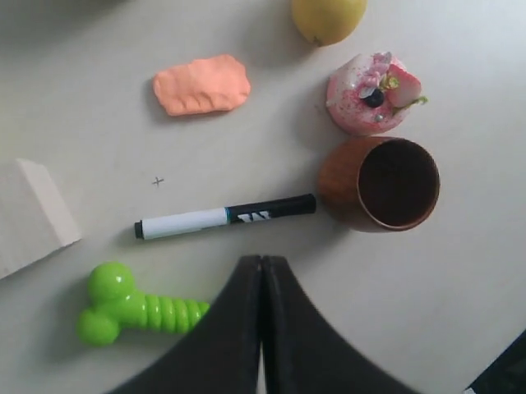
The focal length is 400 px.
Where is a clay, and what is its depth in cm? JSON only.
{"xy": [205, 85], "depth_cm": 31.8}
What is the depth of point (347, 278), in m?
0.35
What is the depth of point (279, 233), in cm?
34.1
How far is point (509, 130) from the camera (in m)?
0.40
